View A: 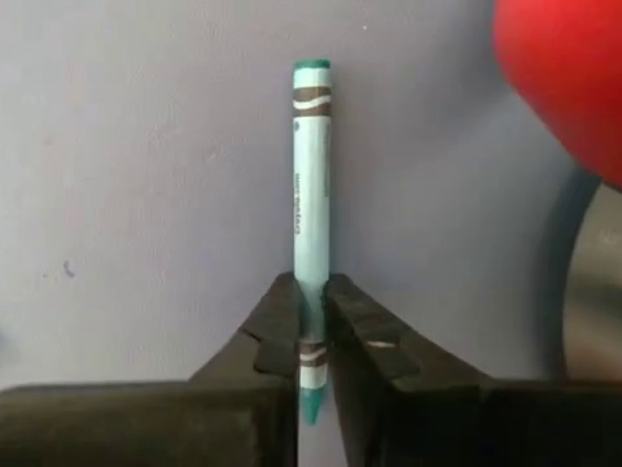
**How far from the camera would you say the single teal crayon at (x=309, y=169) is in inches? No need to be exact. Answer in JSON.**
{"value_in": 4}

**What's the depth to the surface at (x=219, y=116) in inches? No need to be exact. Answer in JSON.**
{"value_in": 4}

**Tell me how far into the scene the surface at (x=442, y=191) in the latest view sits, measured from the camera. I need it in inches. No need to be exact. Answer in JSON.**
{"value_in": 4}

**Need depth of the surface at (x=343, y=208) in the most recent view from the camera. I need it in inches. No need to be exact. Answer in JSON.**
{"value_in": 4}

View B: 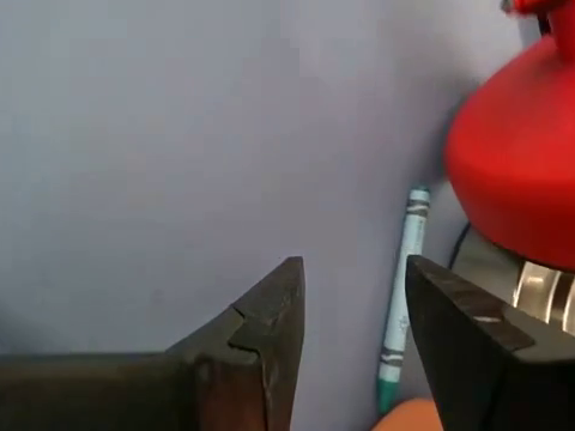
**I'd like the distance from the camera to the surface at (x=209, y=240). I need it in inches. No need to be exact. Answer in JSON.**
{"value_in": 5}

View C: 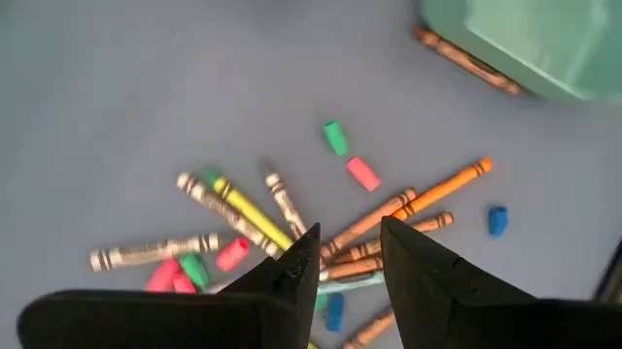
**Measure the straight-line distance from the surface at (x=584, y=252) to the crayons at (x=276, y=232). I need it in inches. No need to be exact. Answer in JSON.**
{"value_in": 10}

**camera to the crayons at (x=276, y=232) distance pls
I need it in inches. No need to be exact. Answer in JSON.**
{"value_in": 8}

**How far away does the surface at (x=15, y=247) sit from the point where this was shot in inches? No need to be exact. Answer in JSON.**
{"value_in": 8}

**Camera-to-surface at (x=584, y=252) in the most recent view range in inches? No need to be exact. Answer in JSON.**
{"value_in": 10}

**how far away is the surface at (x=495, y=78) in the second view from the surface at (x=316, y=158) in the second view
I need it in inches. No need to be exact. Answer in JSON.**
{"value_in": 4}

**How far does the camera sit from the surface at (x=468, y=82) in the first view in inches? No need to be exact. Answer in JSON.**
{"value_in": 4}

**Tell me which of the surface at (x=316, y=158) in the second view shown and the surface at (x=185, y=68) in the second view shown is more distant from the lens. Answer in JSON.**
{"value": "surface at (x=316, y=158) in the second view shown"}

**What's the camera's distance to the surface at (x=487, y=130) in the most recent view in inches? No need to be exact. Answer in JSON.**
{"value_in": 9}

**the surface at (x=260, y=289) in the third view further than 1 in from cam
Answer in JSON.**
{"value": true}

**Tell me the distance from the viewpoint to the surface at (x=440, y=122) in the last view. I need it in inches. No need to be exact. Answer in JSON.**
{"value_in": 9}

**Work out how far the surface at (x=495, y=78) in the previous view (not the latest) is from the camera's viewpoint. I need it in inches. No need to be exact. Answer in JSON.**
{"value_in": 6}

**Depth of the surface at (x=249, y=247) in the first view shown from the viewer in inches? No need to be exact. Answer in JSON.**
{"value_in": 4}

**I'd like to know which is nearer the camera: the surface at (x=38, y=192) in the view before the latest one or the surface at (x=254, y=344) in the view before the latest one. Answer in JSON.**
{"value": "surface at (x=254, y=344) in the view before the latest one"}

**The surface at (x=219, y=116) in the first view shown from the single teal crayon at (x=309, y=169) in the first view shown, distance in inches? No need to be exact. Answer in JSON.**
{"value_in": 1}

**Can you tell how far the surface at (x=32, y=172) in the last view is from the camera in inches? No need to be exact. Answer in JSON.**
{"value_in": 7}

